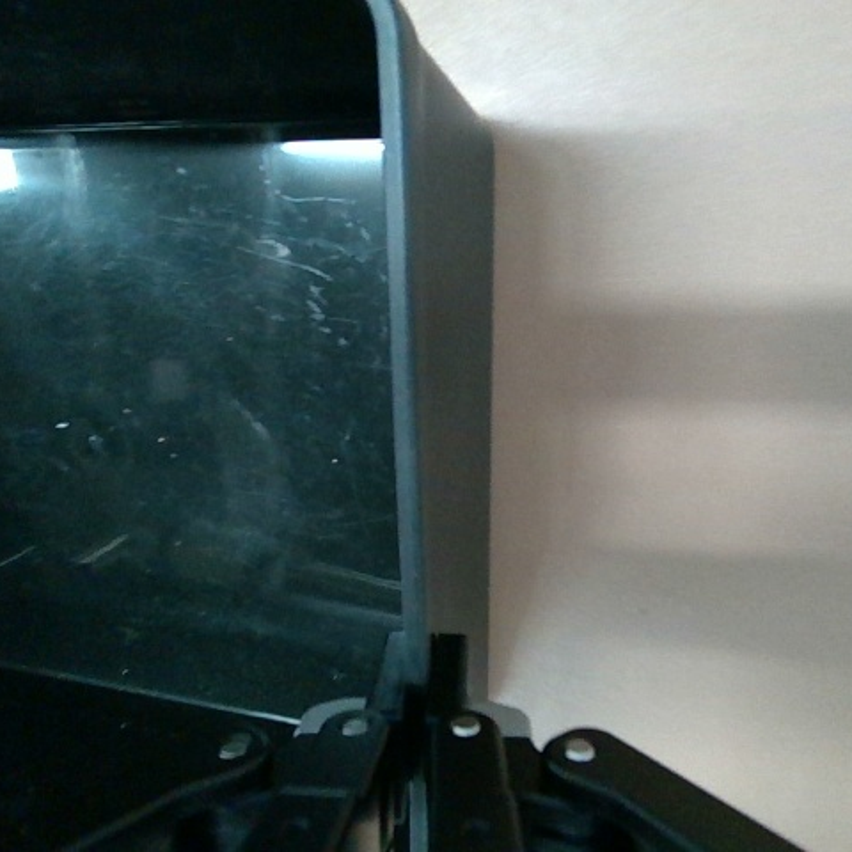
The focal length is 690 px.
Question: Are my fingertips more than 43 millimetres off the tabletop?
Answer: Yes

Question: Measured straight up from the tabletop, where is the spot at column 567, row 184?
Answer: Approx. 0 millimetres

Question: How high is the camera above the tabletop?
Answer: Approx. 203 millimetres

